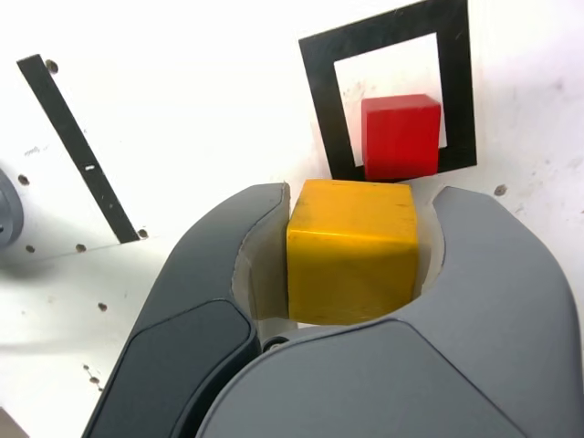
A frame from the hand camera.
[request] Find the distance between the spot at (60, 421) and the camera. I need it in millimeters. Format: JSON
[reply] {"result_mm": 446}
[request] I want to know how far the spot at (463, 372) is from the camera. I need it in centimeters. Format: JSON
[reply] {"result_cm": 5.3}
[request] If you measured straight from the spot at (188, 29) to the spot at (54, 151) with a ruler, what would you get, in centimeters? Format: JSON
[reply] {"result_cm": 14.3}
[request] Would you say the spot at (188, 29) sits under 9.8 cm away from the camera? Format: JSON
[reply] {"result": false}
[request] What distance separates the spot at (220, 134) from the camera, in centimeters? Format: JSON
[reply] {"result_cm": 25.1}
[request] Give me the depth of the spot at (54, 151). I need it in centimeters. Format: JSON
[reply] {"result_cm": 27.1}
